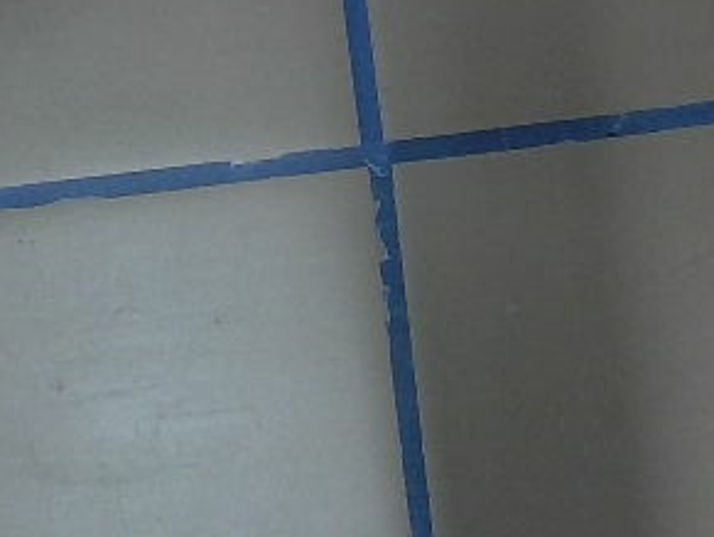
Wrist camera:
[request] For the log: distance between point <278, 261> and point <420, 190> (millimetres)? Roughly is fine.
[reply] 70
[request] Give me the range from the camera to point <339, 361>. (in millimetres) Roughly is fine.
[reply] 519
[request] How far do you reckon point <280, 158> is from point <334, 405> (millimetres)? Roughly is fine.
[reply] 115
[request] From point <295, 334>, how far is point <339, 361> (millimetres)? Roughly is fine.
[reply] 23
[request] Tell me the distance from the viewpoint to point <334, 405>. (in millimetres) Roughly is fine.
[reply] 523
